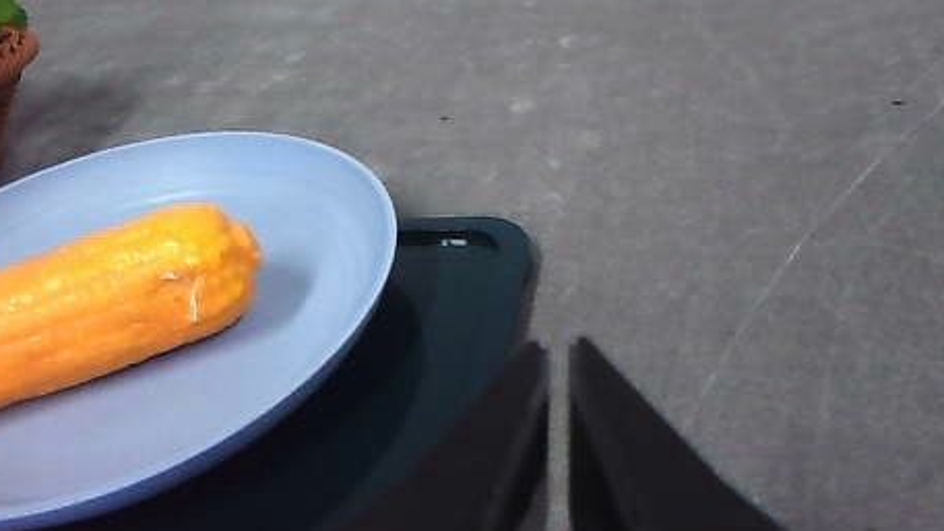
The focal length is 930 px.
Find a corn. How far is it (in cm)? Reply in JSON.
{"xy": [58, 317], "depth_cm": 29.2}
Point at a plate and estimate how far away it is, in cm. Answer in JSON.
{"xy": [323, 207], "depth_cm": 37.6}
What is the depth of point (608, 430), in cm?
9.3
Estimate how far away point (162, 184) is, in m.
0.401
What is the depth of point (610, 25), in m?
0.562
